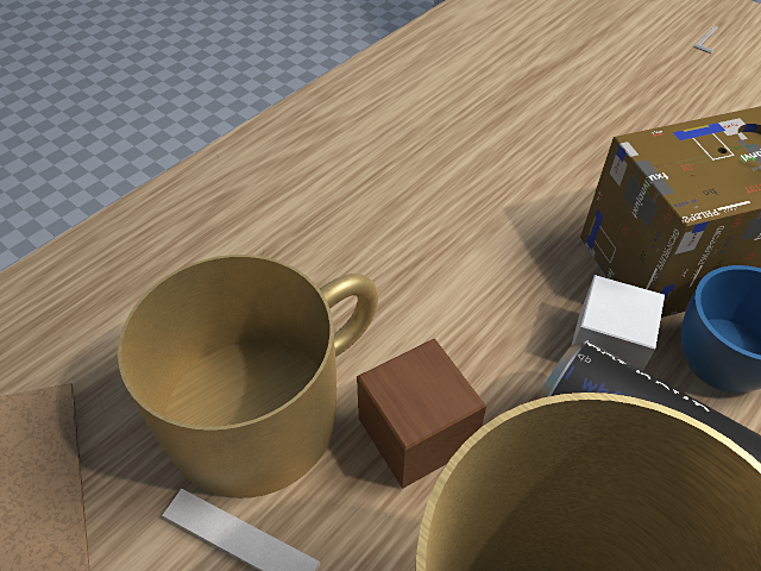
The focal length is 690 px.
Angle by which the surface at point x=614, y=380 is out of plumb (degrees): 86
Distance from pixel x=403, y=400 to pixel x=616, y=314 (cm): 11.3
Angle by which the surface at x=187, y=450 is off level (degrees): 89
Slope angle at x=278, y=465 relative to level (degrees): 88
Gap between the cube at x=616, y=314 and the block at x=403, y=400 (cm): 6.5
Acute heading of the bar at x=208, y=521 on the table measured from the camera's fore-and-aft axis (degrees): 64
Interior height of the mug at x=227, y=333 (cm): 6.2
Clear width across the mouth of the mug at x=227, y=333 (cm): 8.2
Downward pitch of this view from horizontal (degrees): 51
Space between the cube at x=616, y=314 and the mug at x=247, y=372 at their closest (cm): 9.5
